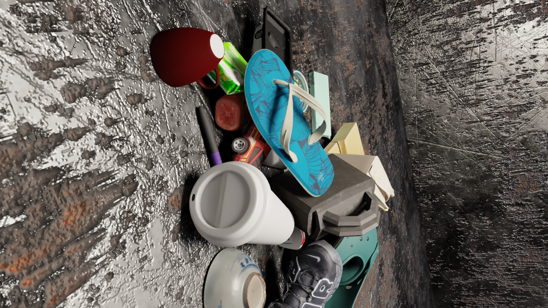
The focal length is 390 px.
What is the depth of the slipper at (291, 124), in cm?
69.1
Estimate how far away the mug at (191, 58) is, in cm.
60.0
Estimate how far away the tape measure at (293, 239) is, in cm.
84.8
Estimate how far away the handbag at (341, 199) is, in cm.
81.5
